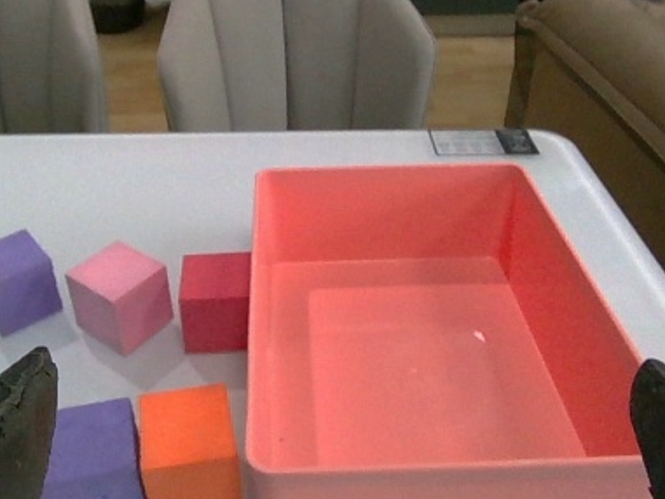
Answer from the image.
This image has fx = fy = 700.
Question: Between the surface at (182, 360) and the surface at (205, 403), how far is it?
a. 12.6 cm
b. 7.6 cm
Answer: a

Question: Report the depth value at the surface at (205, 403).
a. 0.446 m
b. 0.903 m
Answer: a

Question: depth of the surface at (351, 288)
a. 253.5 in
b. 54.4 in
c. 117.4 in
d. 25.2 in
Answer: d

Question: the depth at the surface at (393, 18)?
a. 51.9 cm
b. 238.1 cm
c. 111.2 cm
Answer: c

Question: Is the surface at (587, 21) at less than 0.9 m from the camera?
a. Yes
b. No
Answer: b

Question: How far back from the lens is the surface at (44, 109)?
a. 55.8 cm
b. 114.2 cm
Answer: b

